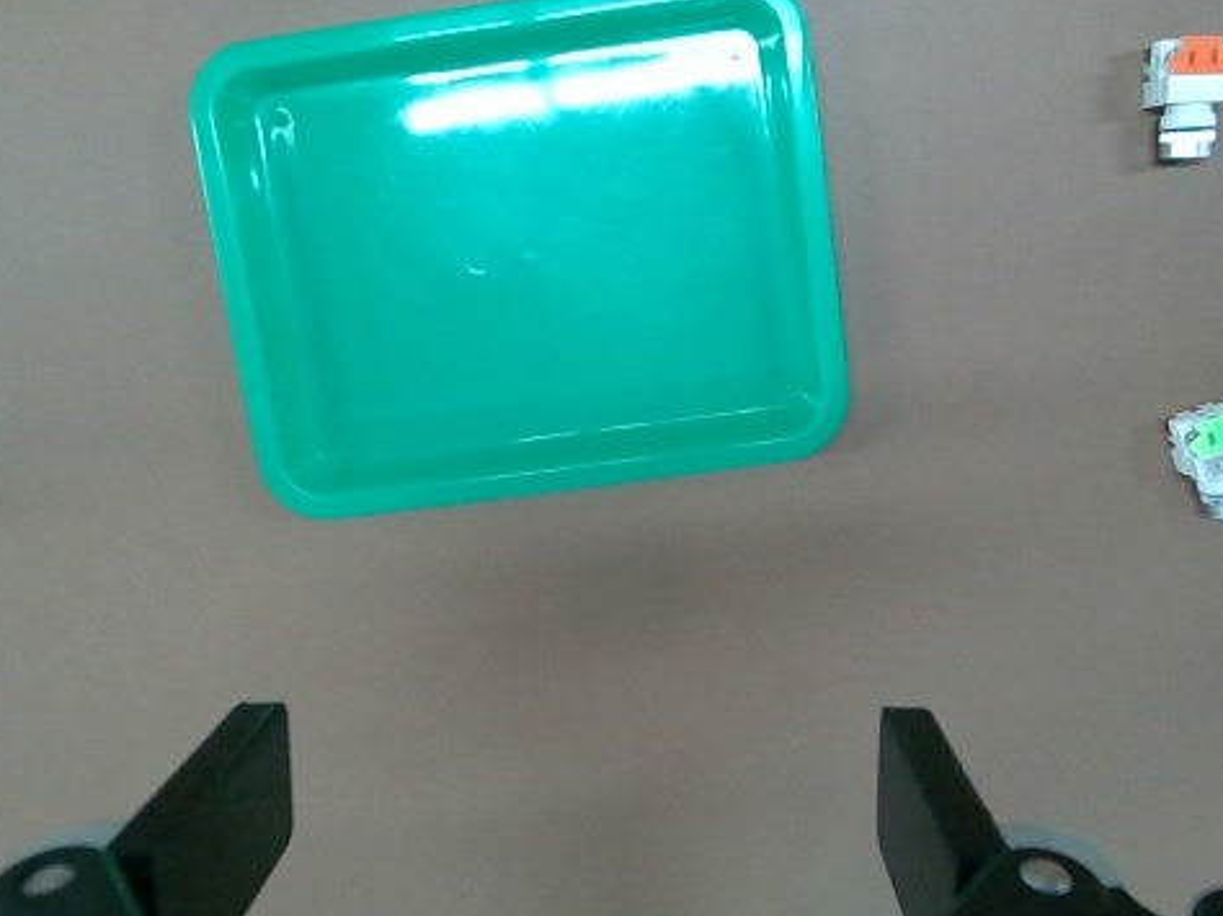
Confirm or deny: the green tray at (x=525, y=230) is wider than 48 cm. (yes/no) No.
